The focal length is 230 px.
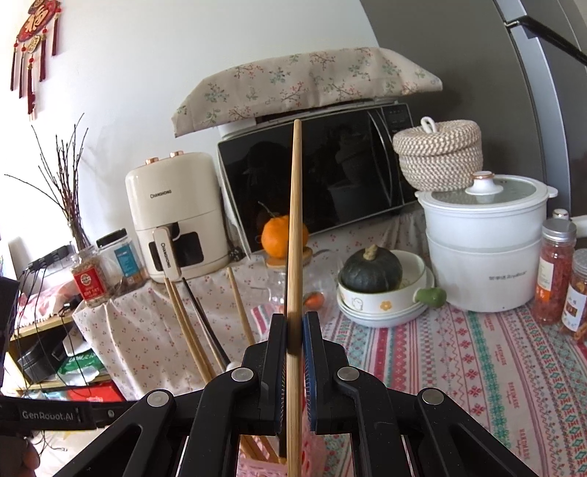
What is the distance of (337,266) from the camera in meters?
0.525

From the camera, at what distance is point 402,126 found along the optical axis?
559 millimetres

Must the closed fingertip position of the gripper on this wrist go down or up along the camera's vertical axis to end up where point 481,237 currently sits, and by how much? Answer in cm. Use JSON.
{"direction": "up", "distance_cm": 5.0}

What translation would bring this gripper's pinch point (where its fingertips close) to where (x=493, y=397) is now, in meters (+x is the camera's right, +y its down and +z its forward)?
(0.230, 0.138, 0.085)

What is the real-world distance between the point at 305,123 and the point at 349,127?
102 mm

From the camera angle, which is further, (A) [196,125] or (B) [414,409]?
(A) [196,125]

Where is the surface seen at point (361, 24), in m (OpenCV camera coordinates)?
(0.260, -0.864, 0.767)

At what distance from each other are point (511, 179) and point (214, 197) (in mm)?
652

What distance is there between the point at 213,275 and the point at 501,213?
58.6 cm

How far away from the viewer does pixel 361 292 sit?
0.411 meters

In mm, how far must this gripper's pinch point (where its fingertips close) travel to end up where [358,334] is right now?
323

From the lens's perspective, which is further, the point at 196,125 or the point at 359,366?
the point at 196,125

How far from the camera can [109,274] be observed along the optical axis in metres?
0.591

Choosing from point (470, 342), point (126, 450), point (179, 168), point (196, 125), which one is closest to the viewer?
point (126, 450)

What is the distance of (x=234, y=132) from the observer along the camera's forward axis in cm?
50.1

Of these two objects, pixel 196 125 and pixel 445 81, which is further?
pixel 445 81

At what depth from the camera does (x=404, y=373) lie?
1.020ft

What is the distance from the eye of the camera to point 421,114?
60.4 cm

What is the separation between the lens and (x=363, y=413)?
2.37 inches

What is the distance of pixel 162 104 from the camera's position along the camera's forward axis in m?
0.739

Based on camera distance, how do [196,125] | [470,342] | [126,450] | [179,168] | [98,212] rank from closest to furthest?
[126,450], [470,342], [196,125], [179,168], [98,212]

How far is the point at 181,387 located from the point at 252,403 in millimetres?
646

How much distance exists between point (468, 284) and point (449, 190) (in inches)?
6.38

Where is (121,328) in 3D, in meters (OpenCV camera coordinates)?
(-0.446, 0.211, 0.576)

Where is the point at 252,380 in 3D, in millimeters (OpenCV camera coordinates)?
(-12, 40, 73)

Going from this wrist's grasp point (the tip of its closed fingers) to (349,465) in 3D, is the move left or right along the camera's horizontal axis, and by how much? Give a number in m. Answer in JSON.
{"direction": "right", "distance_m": 0.056}

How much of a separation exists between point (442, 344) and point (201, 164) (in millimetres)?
617
